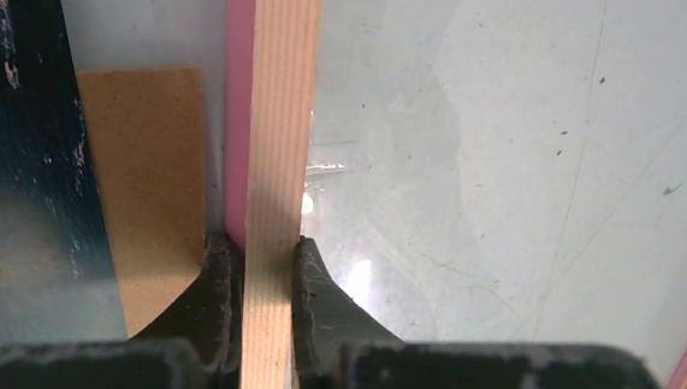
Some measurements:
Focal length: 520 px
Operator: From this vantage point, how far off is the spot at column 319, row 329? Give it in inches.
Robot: It's about 3in away.
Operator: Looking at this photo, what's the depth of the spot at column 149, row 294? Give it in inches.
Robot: Its depth is about 6in.
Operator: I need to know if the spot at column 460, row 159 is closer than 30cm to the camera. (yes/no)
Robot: Yes.
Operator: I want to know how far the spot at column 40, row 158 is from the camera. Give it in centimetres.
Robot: I'd estimate 11cm.
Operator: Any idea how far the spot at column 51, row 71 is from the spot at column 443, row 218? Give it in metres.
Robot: 0.13m
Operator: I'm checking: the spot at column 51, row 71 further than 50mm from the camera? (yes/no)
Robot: Yes.
